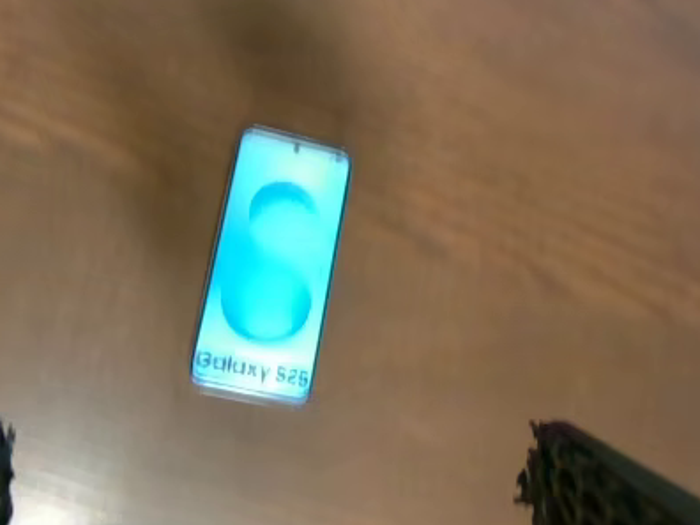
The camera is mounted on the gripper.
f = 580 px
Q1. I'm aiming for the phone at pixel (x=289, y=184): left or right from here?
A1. Right.

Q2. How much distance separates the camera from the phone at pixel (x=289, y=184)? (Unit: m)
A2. Approx. 0.33 m.

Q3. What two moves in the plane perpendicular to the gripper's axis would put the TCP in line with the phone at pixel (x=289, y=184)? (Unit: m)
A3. Right: 0.01 m / down: 0.04 m.

